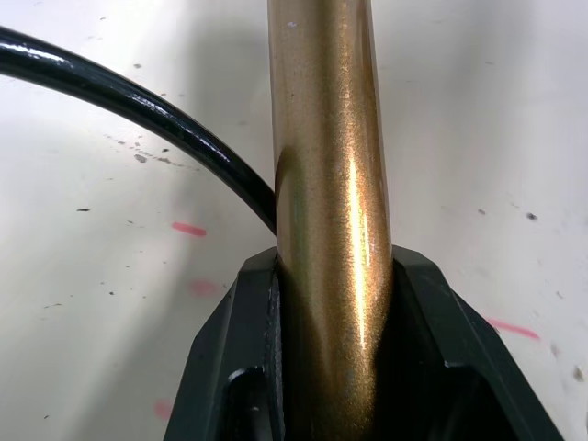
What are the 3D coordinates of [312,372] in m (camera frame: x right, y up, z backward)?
(0.004, -0.028, -0.067)

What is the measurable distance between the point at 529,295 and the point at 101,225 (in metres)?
0.135

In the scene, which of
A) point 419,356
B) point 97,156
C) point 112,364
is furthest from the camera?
point 97,156

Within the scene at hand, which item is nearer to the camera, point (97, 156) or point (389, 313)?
point (389, 313)

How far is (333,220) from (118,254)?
7.4cm

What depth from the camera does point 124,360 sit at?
3.93 inches

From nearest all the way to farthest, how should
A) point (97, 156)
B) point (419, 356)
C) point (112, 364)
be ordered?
point (419, 356) → point (112, 364) → point (97, 156)

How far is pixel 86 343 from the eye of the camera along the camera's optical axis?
102 millimetres

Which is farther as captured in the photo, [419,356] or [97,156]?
[97,156]

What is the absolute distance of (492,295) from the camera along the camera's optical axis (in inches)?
4.35

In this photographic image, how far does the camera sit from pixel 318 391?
0.066 meters

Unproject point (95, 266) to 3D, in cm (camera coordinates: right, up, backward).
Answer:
(-6.0, -1.4, -11.0)

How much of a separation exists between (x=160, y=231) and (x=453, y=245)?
93 mm

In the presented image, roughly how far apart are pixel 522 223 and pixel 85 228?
141 millimetres

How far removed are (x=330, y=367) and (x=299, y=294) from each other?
0.048 feet

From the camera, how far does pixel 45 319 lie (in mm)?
104

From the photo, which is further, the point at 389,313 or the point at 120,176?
the point at 120,176

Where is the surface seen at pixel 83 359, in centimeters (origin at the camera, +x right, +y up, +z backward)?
(-5.9, -3.9, -10.0)

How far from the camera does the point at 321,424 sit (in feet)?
0.212

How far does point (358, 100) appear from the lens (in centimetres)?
8.0

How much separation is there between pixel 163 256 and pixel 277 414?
0.067 metres

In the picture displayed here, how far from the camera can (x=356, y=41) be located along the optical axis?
8.3 centimetres

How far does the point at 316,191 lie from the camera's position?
0.074 metres
